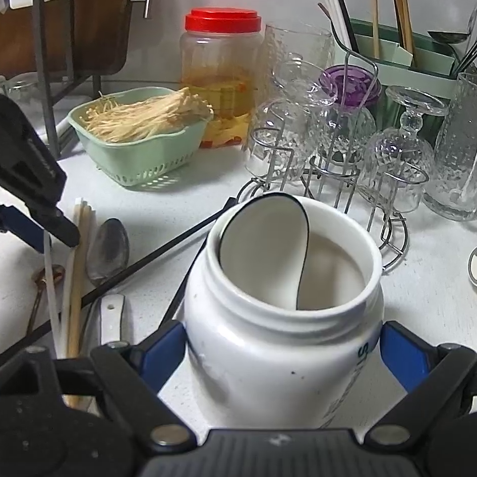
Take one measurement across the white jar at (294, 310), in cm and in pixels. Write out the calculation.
True span ≈ 6.9 cm
Edges: (183, 310), (383, 310)
Span in the image = 383 − 183 = 200 px
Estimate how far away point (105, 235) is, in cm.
27.6
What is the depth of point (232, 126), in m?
0.444
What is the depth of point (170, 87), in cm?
50.6
